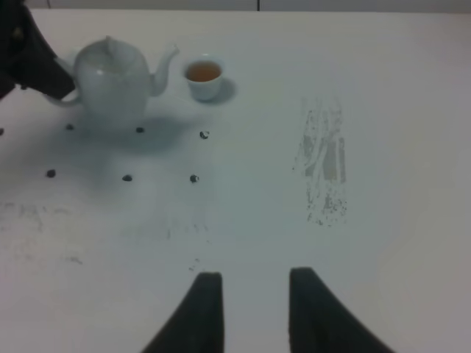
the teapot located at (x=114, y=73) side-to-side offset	0.117m to the left
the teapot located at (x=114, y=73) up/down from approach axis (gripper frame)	0.006m up
